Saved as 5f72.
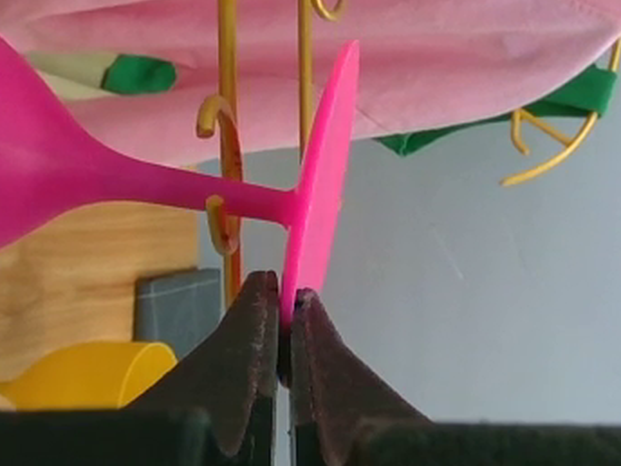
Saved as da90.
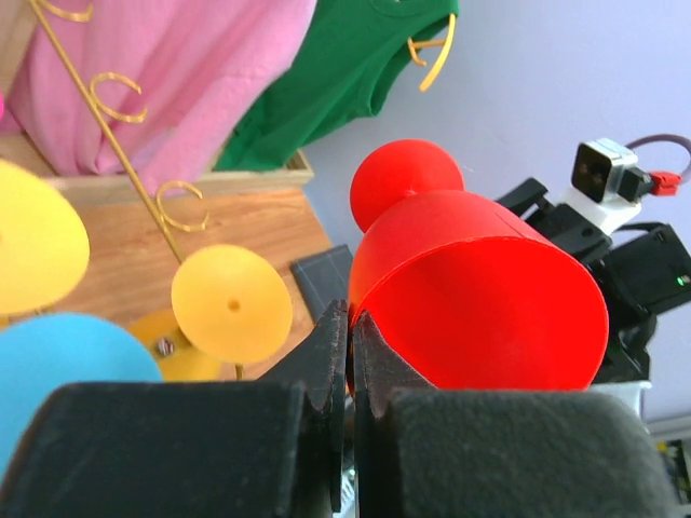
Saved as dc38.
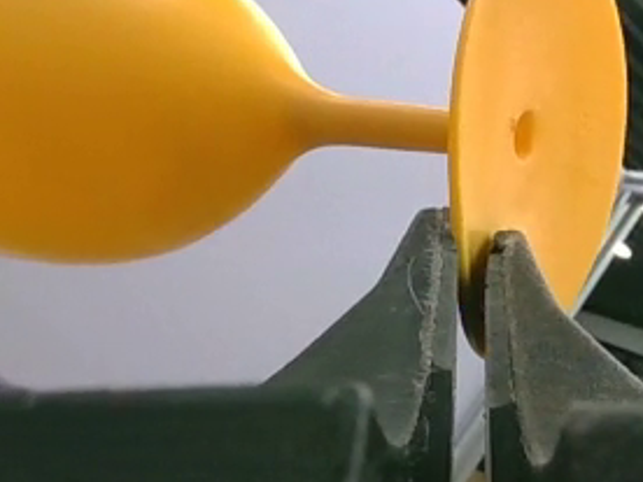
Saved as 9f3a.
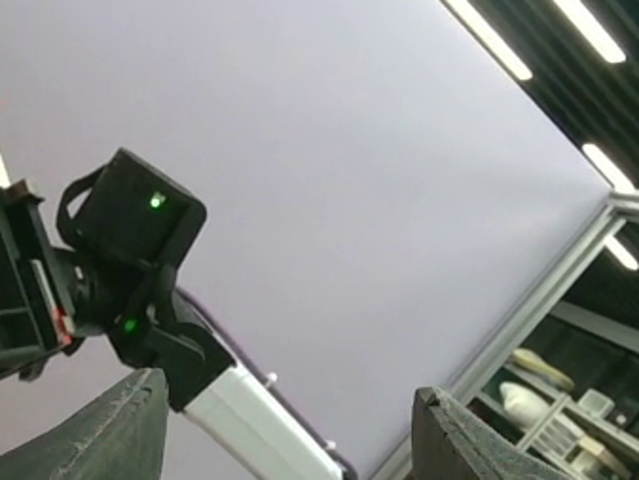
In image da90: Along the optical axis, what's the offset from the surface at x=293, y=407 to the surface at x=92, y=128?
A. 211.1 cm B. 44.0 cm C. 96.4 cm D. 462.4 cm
B

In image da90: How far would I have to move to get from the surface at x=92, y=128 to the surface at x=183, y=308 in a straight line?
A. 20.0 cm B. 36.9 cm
B

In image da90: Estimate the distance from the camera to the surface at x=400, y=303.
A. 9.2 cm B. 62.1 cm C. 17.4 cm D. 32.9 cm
C

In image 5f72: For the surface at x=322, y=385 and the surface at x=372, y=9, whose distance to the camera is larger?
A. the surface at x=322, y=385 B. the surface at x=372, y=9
B

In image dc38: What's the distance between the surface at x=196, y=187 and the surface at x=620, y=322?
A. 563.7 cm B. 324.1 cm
A

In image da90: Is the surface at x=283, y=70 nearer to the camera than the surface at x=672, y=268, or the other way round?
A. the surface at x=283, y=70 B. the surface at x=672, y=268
B

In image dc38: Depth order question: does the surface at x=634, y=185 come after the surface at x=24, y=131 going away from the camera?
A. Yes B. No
A

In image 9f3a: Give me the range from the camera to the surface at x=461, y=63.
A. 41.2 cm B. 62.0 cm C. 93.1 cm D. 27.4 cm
C

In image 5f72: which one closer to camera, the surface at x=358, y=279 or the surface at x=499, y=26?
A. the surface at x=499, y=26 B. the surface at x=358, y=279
A

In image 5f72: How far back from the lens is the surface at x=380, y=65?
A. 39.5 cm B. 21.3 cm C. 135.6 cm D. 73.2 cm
A

